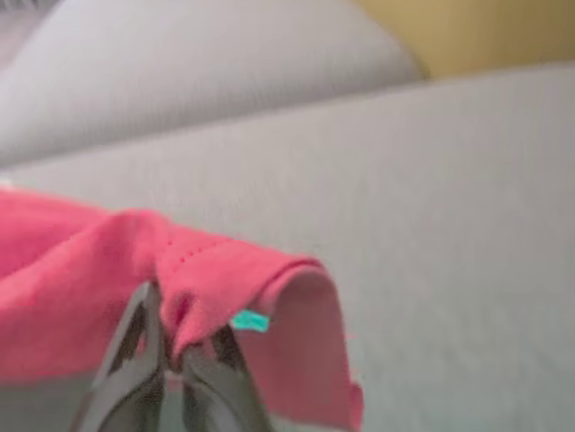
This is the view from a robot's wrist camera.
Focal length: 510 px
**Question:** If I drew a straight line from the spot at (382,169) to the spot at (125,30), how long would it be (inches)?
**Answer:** Approx. 20.4 inches

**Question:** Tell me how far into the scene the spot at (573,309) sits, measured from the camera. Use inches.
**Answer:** Approx. 9.0 inches

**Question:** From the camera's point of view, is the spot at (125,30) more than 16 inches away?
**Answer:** Yep

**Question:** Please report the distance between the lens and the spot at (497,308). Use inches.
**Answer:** Approx. 9.1 inches

